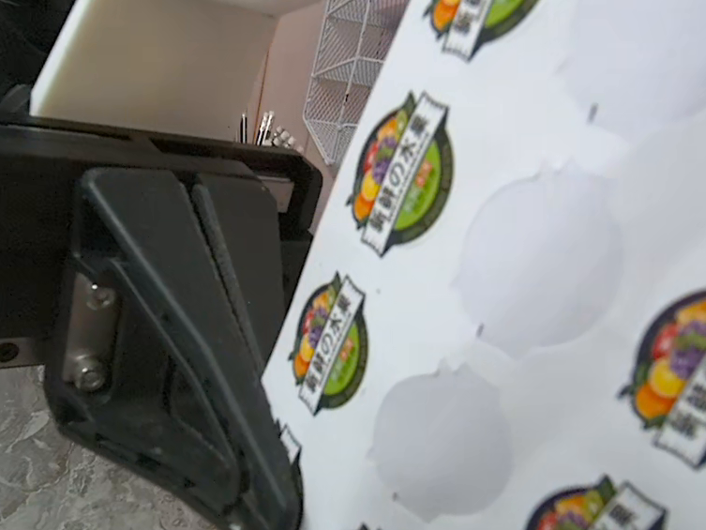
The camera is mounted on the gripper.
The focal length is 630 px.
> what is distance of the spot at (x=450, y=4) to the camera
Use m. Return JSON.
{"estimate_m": 0.089}
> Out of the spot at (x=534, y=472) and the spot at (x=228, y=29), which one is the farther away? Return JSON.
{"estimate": "spot at (x=228, y=29)"}
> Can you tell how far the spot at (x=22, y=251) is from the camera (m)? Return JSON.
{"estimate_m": 0.139}
